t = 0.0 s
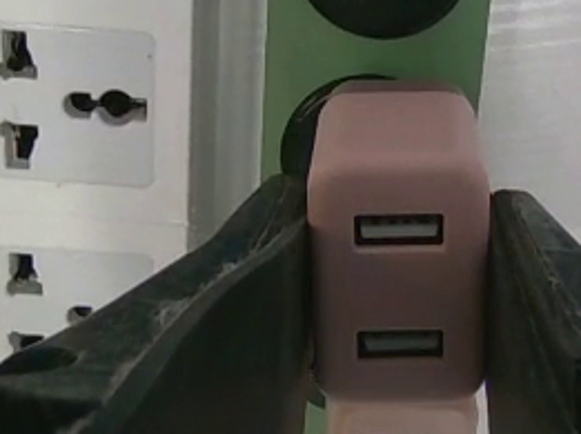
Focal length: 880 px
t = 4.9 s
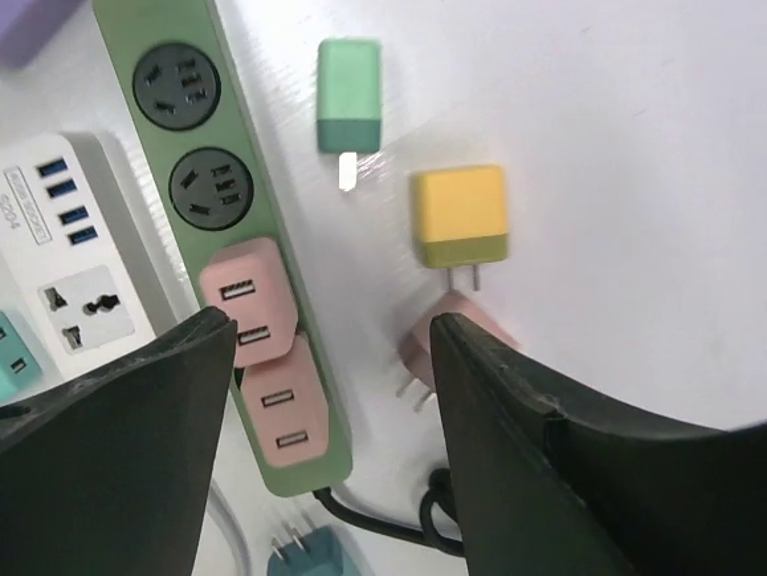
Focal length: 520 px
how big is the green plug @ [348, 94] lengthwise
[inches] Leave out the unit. 2.5
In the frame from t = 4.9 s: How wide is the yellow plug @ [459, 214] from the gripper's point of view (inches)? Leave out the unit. 1.7
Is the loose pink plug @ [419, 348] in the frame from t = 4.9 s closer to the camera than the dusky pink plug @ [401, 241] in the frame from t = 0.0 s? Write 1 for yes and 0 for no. 0
